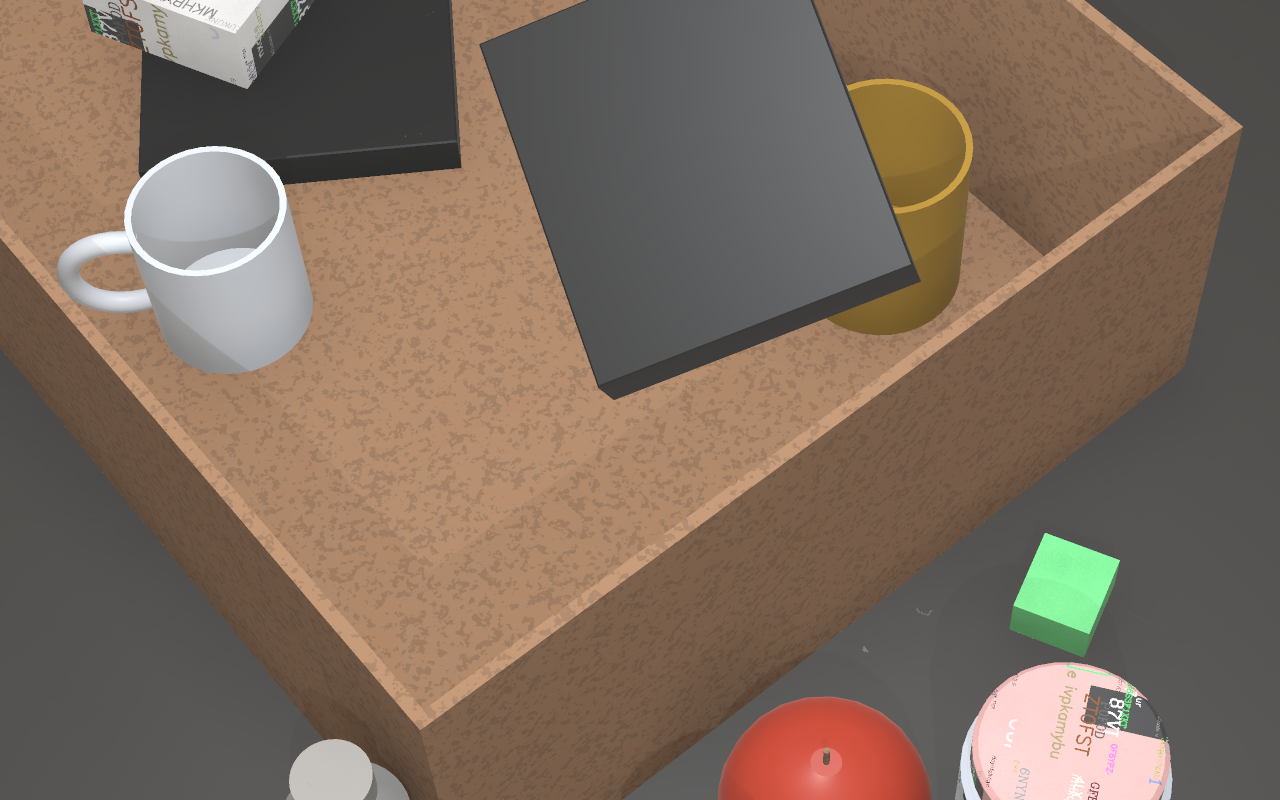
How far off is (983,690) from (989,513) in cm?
8.3

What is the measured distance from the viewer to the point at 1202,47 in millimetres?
1231

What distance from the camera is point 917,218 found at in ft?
3.524

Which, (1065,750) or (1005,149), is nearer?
(1065,750)

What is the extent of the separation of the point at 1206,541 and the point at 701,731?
0.234 meters

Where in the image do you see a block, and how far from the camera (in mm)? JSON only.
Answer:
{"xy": [1064, 594], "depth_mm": 1048}

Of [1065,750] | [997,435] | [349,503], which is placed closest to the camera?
[1065,750]

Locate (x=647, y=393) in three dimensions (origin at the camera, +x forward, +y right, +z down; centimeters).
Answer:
(113.3, 0.3, -0.3)

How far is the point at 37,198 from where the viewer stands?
120.8 centimetres

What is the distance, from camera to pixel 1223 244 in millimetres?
1167

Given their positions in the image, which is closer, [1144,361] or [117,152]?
[1144,361]

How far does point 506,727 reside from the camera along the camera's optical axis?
35.73 inches

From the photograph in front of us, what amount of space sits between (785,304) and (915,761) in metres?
0.195

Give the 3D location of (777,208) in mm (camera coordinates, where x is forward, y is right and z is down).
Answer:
(1044, 57, -79)

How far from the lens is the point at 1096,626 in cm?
106.0

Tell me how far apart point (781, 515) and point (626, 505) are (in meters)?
0.168

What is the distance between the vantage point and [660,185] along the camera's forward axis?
1056 mm

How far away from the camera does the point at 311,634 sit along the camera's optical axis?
3.045 ft
